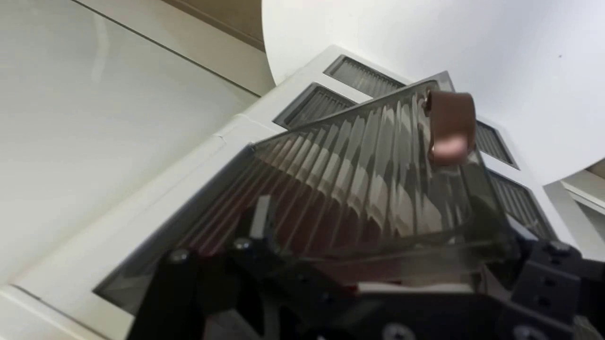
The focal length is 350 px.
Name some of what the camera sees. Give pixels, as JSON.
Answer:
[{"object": "ribbed leaf", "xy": [368, 165]}]

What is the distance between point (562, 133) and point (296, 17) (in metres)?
0.670

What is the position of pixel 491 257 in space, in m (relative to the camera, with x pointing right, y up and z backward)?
(0.075, -0.035, -0.138)

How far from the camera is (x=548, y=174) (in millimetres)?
839

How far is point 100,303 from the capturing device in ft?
0.571

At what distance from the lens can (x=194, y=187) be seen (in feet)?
0.868

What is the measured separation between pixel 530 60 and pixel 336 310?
0.852 metres

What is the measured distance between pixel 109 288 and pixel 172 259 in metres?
0.102

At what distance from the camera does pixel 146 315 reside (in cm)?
8.5

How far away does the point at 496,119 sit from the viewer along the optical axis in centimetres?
81.2

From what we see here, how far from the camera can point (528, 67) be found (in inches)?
29.26

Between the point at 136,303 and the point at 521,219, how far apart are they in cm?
46.9

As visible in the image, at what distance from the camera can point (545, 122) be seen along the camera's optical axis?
2.586 feet

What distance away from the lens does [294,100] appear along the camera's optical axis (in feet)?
1.617

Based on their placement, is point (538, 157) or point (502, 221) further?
point (538, 157)

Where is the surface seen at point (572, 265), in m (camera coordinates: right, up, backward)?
(0.083, -0.029, -0.107)

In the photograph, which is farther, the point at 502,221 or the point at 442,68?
the point at 442,68

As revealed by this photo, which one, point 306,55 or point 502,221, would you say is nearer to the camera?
point 502,221
